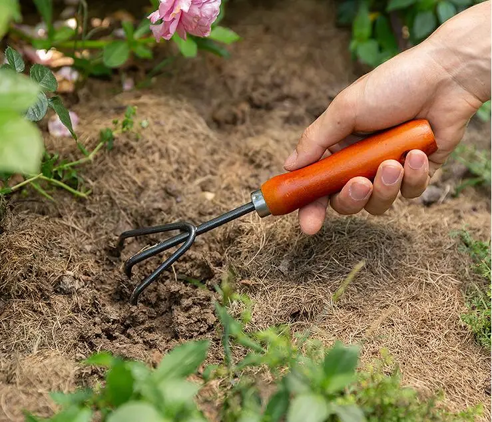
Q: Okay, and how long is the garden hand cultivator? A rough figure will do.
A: 21cm.
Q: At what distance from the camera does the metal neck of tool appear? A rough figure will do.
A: 54cm.
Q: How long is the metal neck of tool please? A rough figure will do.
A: 10cm.
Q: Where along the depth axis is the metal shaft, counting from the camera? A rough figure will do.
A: 54cm.
